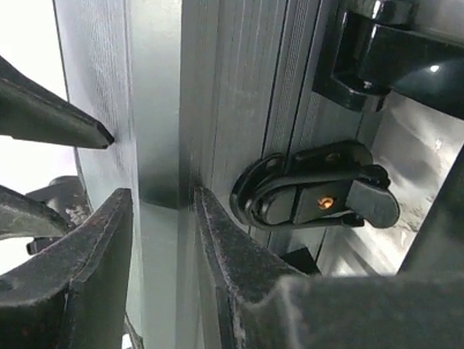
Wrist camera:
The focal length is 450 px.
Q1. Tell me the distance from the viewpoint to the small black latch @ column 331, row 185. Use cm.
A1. approximately 15.9cm

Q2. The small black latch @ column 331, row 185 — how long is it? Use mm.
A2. approximately 54mm

